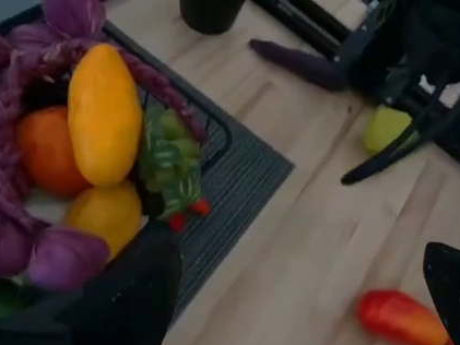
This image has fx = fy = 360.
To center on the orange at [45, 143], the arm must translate left.
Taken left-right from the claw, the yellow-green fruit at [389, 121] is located 150 millimeters to the right.
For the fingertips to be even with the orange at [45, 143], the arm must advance 176 millimeters.
